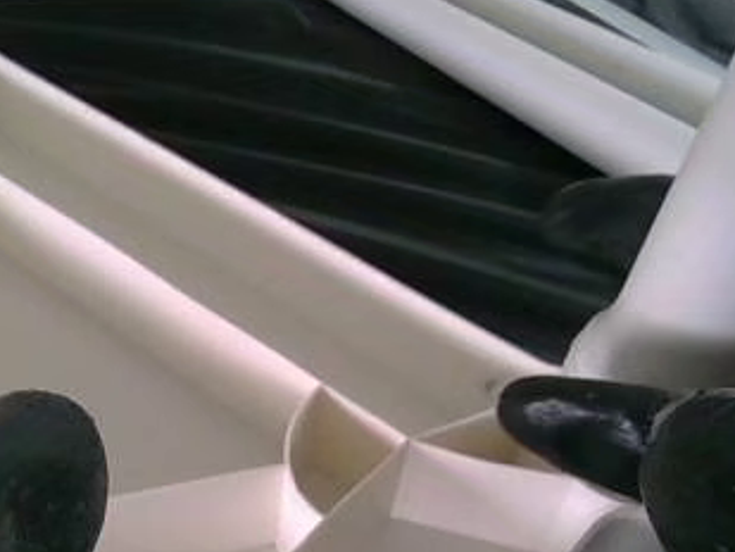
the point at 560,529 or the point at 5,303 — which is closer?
the point at 560,529

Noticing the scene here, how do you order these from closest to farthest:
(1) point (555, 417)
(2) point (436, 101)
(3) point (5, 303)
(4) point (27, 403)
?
(4) point (27, 403) → (1) point (555, 417) → (3) point (5, 303) → (2) point (436, 101)

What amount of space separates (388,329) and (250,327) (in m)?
0.047

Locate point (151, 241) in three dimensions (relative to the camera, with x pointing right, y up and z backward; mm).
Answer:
(-77, 12, -335)

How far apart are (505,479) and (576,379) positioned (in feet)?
0.101

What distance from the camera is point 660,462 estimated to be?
0.099 m

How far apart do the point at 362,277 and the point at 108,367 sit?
82 millimetres

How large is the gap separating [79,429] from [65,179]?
0.940 feet

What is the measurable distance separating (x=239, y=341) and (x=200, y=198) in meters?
0.076

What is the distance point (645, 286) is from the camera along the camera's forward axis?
233mm

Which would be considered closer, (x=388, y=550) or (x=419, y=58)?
(x=388, y=550)

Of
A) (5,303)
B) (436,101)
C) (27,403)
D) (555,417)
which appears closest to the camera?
(27,403)

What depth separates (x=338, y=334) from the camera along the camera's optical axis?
30.4 cm

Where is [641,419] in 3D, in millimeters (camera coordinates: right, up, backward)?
(63, -33, -221)

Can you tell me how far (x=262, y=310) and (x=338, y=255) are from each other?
0.115 ft

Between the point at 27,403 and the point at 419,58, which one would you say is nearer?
the point at 27,403

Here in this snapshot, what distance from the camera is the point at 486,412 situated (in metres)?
0.252

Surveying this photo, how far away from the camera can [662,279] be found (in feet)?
0.750

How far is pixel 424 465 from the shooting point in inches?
9.60

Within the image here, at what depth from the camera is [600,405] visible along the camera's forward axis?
22.7 centimetres

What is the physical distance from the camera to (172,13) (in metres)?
0.525

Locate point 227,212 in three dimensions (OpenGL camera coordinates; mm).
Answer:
(-47, 21, -318)

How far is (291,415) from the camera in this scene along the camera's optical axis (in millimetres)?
259
